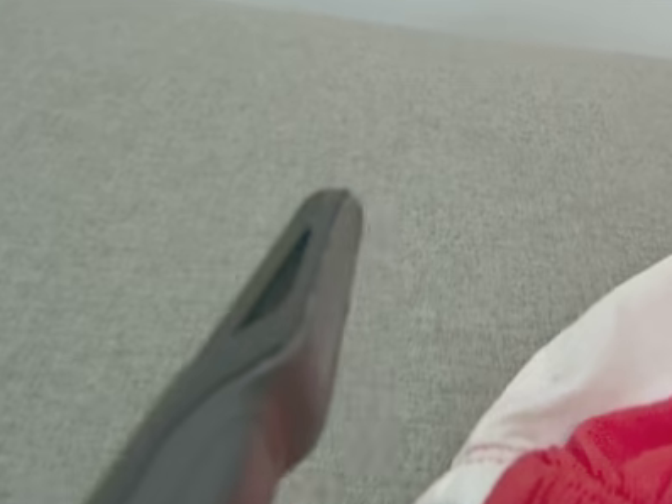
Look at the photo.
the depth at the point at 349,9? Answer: 61.7cm
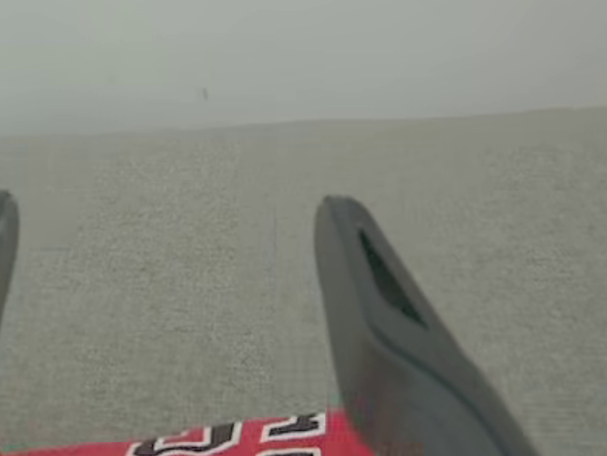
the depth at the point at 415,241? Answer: 35.4cm
